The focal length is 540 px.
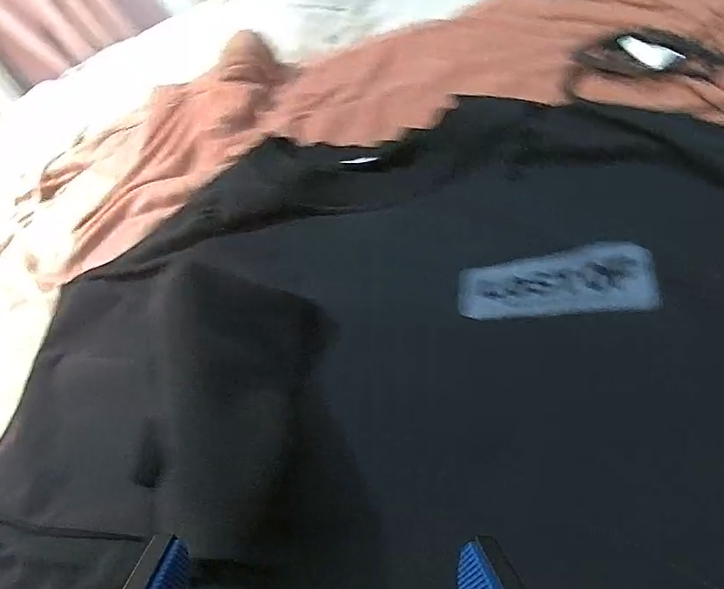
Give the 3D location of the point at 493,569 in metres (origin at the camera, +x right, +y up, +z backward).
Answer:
(0.027, -0.052, -0.094)

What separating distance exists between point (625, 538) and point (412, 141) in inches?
12.64

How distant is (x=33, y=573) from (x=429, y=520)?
0.819 feet

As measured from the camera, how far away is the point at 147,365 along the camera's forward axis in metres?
0.383

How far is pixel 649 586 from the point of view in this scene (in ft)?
0.499

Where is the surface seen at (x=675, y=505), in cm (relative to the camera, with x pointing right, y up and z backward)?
(12.3, -7.4, -17.2)

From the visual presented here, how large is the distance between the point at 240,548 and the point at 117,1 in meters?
1.533

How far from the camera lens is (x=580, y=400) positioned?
227 mm

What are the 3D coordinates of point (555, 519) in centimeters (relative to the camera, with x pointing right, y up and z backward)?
(7.7, -8.4, -18.8)

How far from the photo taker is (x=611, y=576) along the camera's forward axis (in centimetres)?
16.1

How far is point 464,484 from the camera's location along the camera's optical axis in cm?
21.6

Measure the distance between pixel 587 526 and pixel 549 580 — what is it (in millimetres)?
26

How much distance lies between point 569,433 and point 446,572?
0.259 feet

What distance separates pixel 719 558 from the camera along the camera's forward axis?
14.8 centimetres

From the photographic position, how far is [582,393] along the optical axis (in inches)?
9.01

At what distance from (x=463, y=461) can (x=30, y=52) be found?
5.754 ft

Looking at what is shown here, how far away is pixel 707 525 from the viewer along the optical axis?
16.0 cm

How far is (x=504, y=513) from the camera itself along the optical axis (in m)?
0.199
